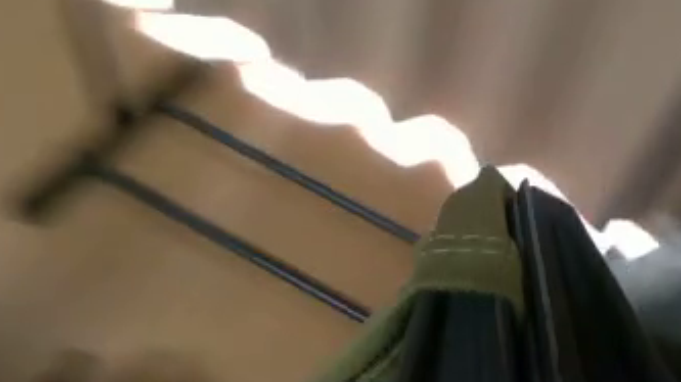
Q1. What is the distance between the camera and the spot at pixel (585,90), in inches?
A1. 35.5 in

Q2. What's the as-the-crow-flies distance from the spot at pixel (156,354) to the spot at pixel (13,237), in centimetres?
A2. 26.8 cm

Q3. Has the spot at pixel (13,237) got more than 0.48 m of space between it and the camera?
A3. yes

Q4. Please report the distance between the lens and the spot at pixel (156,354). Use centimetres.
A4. 89.5 cm

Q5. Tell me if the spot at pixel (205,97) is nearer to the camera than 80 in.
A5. yes

